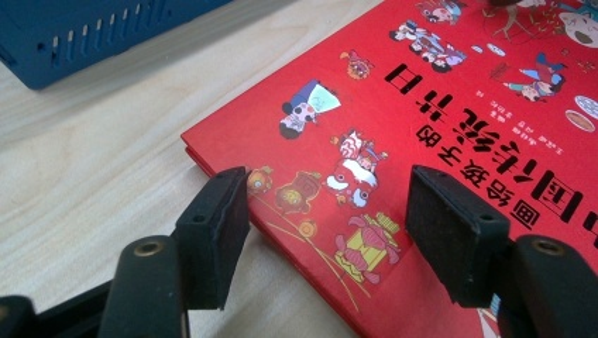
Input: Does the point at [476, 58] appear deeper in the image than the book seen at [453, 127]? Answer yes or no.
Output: Yes.
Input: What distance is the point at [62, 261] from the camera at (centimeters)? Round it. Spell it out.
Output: Eleven centimetres.
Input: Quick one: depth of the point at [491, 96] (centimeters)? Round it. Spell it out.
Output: Thirteen centimetres.
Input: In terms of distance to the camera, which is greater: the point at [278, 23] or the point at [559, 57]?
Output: The point at [278, 23].
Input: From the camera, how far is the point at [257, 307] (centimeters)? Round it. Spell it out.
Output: Eleven centimetres.
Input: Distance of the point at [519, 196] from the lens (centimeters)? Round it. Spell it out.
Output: Ten centimetres.
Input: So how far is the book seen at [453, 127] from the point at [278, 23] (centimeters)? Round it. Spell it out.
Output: Twelve centimetres.
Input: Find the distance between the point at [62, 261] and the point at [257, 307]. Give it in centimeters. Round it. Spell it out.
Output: Eight centimetres.
